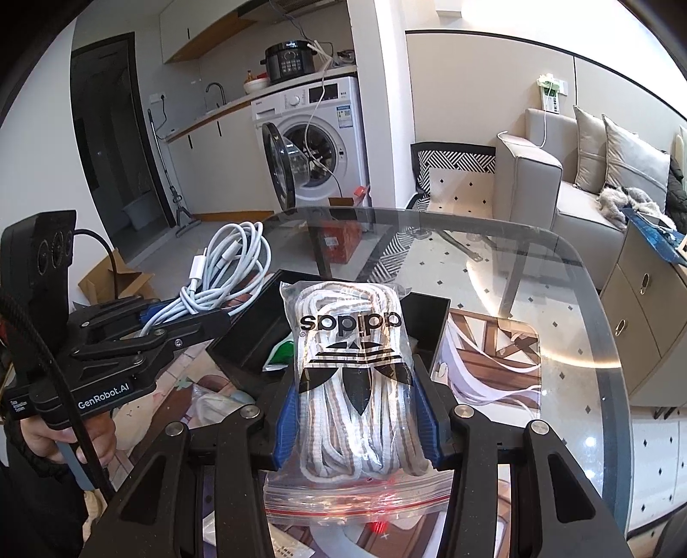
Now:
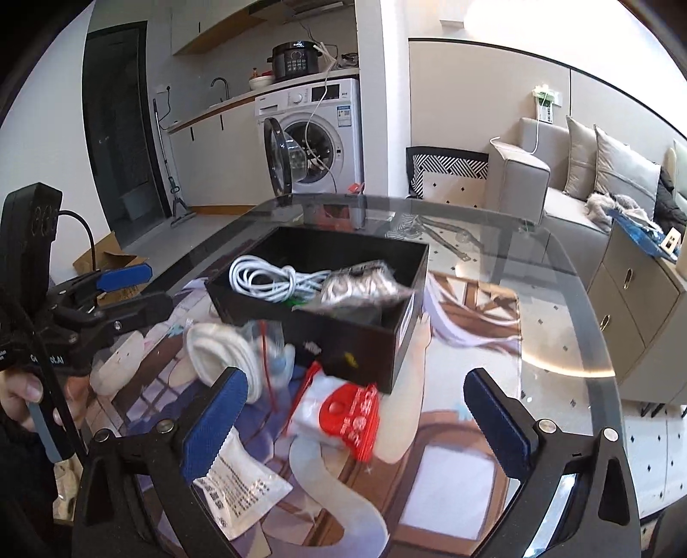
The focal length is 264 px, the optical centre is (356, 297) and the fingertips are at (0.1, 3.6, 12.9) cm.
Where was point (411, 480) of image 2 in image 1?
[425, 543]
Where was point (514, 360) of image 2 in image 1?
[533, 413]
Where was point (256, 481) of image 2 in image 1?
[280, 548]
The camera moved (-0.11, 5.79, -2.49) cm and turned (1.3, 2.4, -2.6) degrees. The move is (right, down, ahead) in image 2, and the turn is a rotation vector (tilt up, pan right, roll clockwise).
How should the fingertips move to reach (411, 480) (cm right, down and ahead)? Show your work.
Same point in image 1: (425, 543)
Lens distortion: too large to triangulate
Estimated depth ≈ 14.3 cm
Right of the camera ≈ 3.7 cm
Down from the camera ≈ 12.3 cm
From the fingertips = (right, down, depth) − fingertips = (3.7, 12.3, 14.3) − (0.1, 3.6, 12.9) = (3.6, 8.7, 1.4) cm
Between the fingers? no
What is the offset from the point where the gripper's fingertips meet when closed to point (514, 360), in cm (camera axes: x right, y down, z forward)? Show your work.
Same point in image 1: (533, 413)
Lens distortion: too large to triangulate
Estimated depth ≈ 21.0 cm
Right of the camera ≈ 14.8 cm
Down from the camera ≈ 5.9 cm
From the fingertips = (right, down, depth) − fingertips = (14.8, 5.9, 21.0) − (0.1, 3.6, 12.9) = (14.7, 2.3, 8.1) cm
Between the fingers? no
